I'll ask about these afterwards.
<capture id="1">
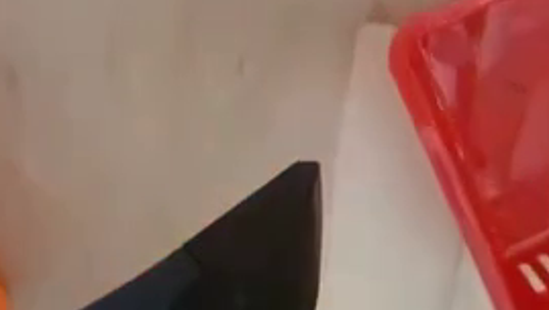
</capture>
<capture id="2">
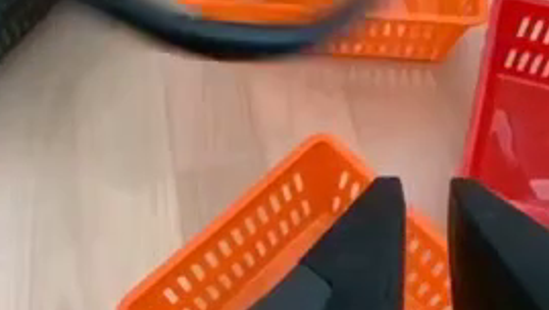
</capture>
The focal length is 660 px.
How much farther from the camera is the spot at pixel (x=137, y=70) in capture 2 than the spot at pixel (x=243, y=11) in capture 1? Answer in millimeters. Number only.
185
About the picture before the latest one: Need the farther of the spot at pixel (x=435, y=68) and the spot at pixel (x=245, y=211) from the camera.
spot at pixel (x=435, y=68)
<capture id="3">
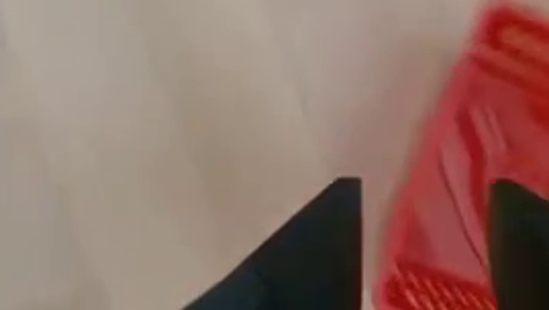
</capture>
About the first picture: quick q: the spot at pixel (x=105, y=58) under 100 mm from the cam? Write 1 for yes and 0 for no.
0
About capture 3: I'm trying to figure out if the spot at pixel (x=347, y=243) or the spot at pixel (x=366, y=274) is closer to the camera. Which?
spot at pixel (x=347, y=243)
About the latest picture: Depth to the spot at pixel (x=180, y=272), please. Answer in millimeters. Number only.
268
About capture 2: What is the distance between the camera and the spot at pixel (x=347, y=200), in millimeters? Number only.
306
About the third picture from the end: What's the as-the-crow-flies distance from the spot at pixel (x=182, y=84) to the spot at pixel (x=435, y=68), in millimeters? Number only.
75
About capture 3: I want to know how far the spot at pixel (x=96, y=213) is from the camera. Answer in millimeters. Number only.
265
